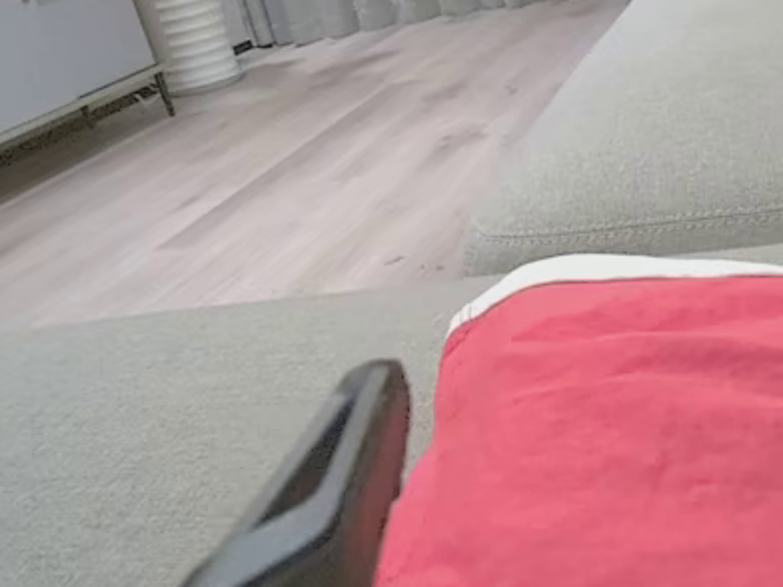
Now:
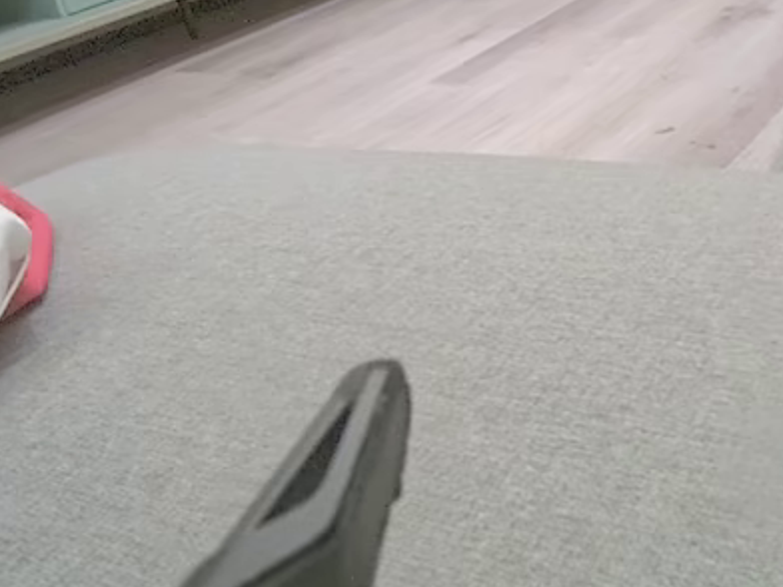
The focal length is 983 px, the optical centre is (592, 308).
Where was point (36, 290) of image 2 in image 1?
out of view
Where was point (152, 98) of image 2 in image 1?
out of view
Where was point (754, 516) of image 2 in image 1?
hidden
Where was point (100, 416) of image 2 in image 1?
out of view
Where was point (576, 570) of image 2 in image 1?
out of view
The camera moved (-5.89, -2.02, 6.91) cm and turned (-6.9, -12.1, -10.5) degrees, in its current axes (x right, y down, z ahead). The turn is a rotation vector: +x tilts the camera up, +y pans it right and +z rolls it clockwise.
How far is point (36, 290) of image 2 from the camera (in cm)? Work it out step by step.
Match in image 1: out of view, so can't triangulate
Depth by eye ≈ 40.7 cm
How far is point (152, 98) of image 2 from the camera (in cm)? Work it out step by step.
Match in image 1: out of view, so can't triangulate
Depth by eye ≈ 208.0 cm
